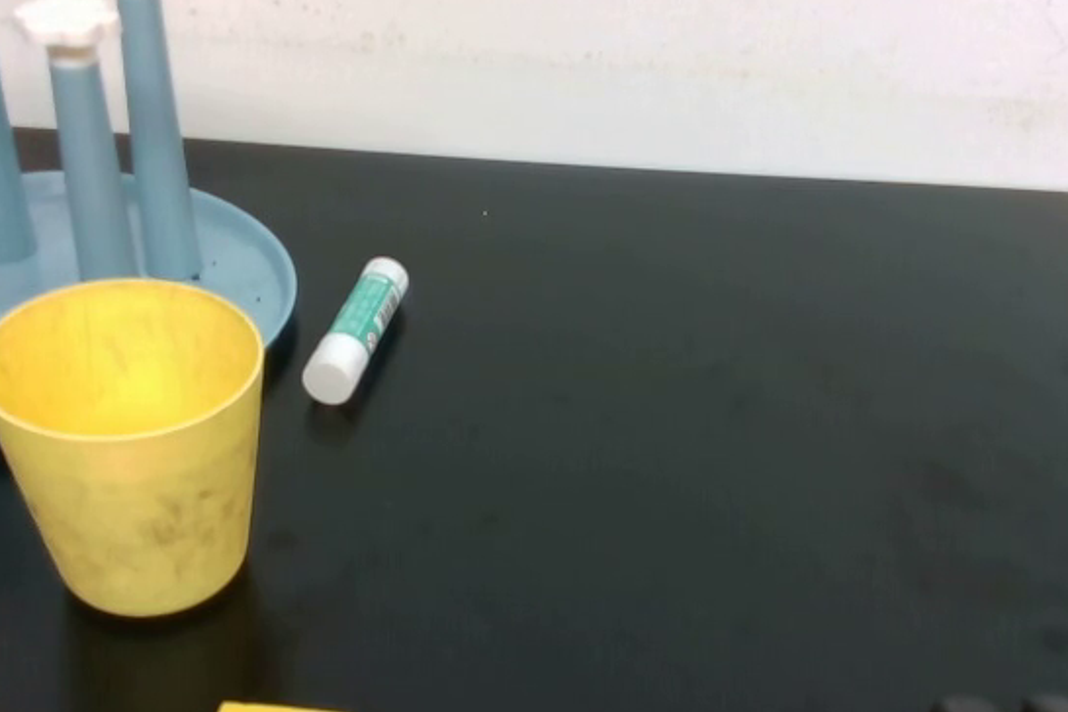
Which direction, left or right, would you tug the cup to get it nearer the middle of the image?
(1) left (2) right
2
To hold on to the cup for as long as possible while panning, which way should the camera go, left or right?
(1) left (2) right
1
